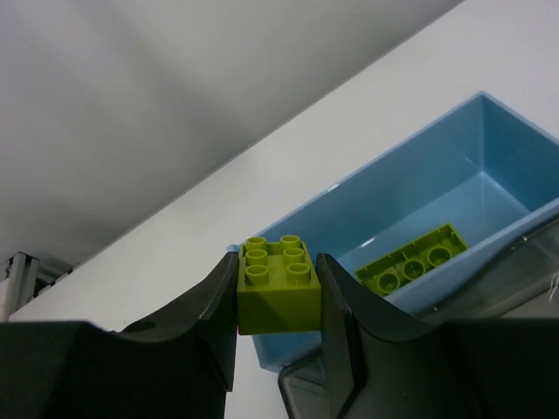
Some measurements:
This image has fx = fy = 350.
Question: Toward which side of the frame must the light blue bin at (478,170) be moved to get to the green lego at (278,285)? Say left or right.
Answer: left

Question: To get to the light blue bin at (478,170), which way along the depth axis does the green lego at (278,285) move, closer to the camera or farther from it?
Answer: farther

